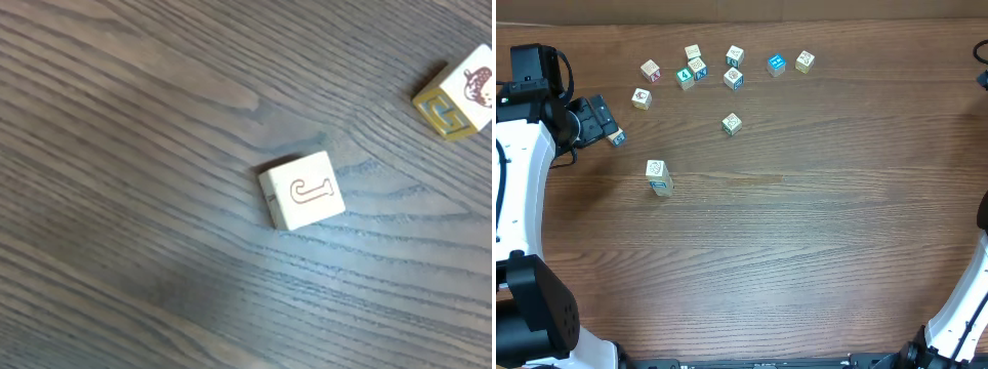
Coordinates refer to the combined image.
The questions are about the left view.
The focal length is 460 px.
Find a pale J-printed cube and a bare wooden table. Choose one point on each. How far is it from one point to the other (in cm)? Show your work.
Pale J-printed cube: pixel (301, 191), depth ≈ 21.3 cm
Bare wooden table: pixel (62, 210), depth ≈ 23.2 cm
Offset across the image ≈ 11.8 cm
Depth offset = 23.2 - 21.3 = 1.9 cm
Distance = √(offset across the image² + depth offset²) = √(11.8² + 1.9²) = 12.0 cm
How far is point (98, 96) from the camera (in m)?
0.230
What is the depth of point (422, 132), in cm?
24.8
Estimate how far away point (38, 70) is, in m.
0.227
